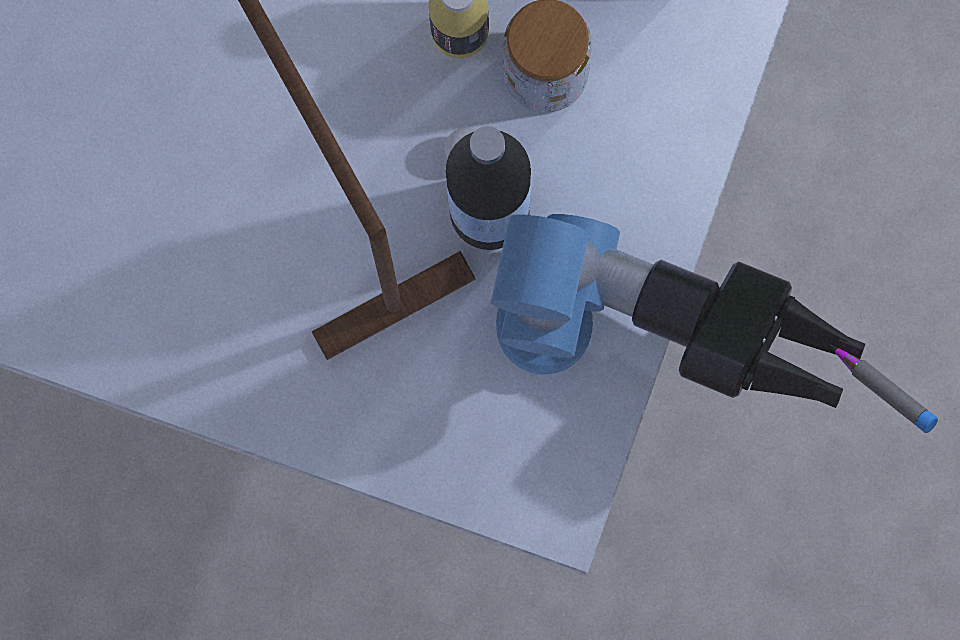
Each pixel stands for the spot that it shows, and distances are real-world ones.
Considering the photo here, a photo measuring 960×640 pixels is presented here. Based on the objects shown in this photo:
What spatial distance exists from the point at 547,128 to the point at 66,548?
943mm

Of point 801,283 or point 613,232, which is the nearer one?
point 613,232

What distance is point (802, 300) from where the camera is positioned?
11.928 ft

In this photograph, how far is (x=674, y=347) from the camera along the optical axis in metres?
3.63

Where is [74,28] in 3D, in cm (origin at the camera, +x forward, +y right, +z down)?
(299.0, -38.9, -28.0)

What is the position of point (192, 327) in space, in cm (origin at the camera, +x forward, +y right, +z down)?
(294.3, -27.2, 0.7)

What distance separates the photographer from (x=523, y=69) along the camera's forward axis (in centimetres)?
284.5

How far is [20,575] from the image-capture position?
3.59 metres

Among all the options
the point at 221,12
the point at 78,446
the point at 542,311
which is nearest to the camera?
the point at 542,311

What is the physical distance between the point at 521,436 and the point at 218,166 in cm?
38.7

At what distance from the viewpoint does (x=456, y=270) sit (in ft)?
9.63

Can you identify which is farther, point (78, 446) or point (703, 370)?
point (78, 446)

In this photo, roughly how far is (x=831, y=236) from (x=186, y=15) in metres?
0.97

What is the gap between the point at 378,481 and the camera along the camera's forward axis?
114.90 inches

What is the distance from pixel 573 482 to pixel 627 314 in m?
0.17

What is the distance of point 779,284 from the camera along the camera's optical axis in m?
2.87

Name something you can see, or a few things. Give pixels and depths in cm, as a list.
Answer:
- marker (888, 391): 281.4 cm

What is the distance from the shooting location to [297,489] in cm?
360.7
